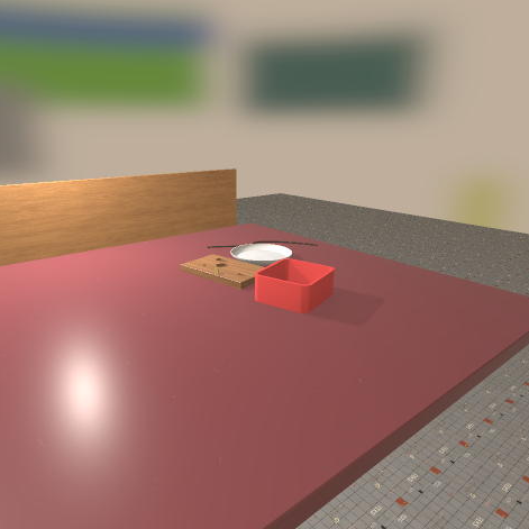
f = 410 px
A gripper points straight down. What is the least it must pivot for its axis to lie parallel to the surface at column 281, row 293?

approx. 0 degrees

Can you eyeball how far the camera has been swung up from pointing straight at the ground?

approx. 72 degrees

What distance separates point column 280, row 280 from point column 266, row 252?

approx. 37.2 cm

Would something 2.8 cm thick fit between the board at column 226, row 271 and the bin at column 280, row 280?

yes

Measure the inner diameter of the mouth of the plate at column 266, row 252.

approx. 16.3 cm

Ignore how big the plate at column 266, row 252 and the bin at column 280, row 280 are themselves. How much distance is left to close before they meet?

approx. 10.2 cm

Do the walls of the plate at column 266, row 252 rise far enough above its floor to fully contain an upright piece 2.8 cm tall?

no

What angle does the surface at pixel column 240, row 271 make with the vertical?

approx. 90 degrees

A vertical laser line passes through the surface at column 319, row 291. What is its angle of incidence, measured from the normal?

approx. 90 degrees

